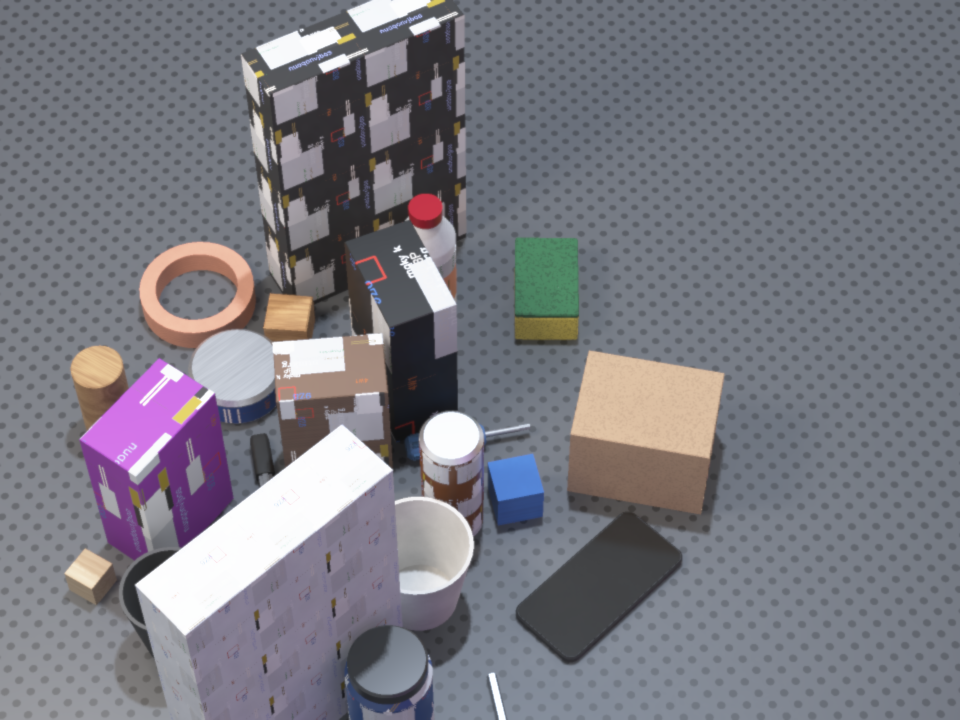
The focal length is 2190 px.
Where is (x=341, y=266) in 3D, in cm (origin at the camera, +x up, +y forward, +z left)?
(8.6, 201.8, 12.7)

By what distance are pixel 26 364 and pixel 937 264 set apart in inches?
33.58

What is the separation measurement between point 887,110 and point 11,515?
93.8 cm

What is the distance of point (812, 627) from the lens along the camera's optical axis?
6.060 ft

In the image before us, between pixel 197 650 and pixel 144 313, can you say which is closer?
pixel 197 650

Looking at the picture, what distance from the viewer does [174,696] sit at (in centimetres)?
164.2

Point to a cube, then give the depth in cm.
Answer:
[90,576], 184.3 cm

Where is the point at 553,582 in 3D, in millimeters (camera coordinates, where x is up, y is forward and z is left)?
(-189, 1863, -62)

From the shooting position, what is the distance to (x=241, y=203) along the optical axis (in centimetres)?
211.2

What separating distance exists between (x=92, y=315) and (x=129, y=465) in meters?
0.33

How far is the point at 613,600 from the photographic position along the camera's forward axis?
6.078 feet

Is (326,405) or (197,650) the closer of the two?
(197,650)

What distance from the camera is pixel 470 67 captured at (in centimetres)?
221.3

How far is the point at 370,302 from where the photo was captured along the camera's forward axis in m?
1.85

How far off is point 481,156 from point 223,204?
0.26m

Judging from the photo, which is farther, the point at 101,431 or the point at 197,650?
the point at 101,431

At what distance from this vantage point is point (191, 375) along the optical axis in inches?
76.97

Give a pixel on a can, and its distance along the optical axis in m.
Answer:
(237, 374), 1.954 m

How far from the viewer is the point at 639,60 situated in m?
2.22
